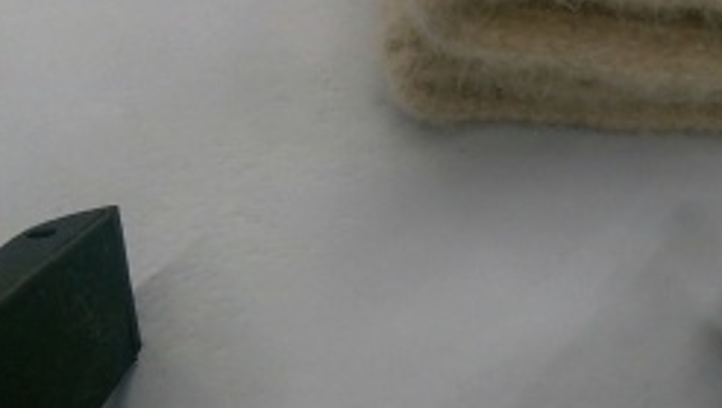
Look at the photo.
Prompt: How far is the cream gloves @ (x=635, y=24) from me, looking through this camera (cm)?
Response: Looks like 9.0 cm.

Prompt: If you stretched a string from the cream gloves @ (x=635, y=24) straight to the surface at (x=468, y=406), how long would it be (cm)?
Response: They're about 6.0 cm apart.

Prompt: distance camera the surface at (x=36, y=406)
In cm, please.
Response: Roughly 6.7 cm from the viewpoint.

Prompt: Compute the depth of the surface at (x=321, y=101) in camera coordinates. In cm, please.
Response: Around 12.0 cm.

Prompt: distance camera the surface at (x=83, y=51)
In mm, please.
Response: About 126 mm from the camera.

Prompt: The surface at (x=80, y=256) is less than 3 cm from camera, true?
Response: No.

